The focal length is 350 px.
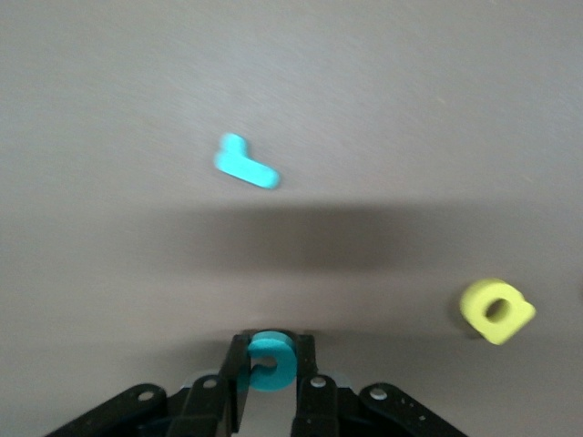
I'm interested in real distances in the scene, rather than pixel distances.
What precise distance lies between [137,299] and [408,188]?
0.430 ft

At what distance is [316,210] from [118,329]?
10.7 cm

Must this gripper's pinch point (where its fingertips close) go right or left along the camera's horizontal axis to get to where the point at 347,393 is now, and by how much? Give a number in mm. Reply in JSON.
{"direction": "right", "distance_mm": 29}

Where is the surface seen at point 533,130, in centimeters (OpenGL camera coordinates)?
(10.1, 3.9, -14.8)

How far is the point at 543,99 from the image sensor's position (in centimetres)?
14.6

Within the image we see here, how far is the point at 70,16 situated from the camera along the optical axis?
14.4cm

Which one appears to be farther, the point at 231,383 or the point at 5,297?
the point at 5,297

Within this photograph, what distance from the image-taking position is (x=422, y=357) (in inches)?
6.43

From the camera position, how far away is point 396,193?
15.2cm

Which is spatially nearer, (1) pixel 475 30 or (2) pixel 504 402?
(1) pixel 475 30

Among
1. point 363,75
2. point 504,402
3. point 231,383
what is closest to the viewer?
point 231,383

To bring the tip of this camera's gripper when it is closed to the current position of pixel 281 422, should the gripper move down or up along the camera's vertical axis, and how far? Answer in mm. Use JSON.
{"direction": "down", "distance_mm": 34}

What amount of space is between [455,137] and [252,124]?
3.38 inches

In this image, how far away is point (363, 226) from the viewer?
155 millimetres

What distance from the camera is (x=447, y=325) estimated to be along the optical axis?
0.527ft

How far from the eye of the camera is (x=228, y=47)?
0.144 meters

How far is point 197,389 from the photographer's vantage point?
115 mm

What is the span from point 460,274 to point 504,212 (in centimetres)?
3.3

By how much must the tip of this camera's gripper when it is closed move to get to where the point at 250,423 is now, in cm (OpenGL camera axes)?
(-1.1, -3.5, -0.5)

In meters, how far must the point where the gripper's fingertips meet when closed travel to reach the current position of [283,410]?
0.028

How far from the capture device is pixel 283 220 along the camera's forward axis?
0.155 meters

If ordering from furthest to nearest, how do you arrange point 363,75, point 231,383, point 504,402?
point 504,402
point 363,75
point 231,383

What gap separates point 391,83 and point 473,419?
0.525 feet

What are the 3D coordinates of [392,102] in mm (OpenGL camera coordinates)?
(41, 50, -147)

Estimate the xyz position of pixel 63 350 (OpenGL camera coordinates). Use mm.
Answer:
(-109, -60, -165)

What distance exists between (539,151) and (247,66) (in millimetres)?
129
